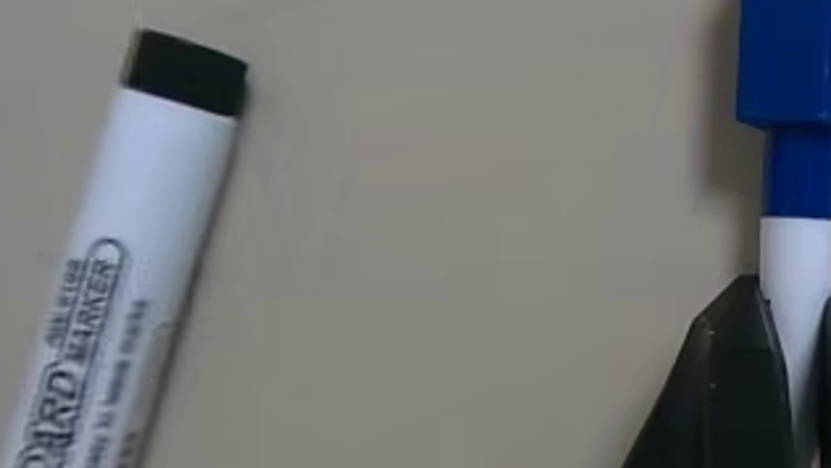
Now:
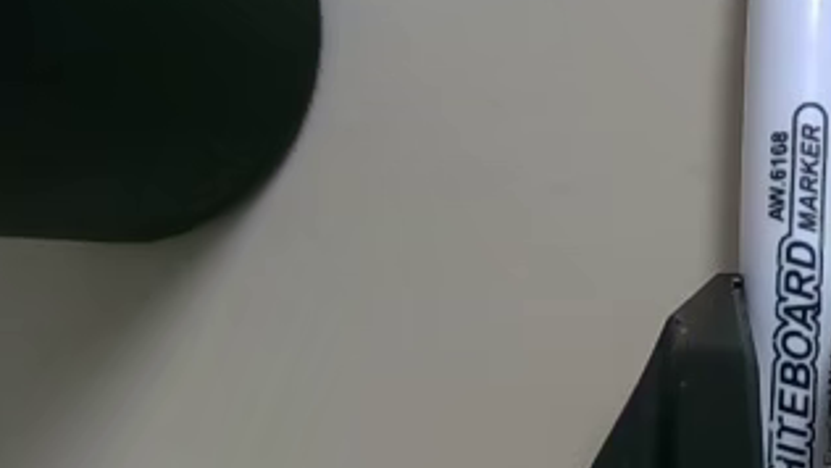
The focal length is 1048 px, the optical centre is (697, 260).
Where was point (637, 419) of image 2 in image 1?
on the gripper
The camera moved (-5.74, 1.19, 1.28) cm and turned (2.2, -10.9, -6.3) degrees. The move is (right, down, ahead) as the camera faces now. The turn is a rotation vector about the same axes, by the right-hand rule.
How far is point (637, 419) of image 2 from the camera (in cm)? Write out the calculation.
Same point in image 1: it moves with the camera, so can't triangulate
Depth by eye ≈ 9.7 cm
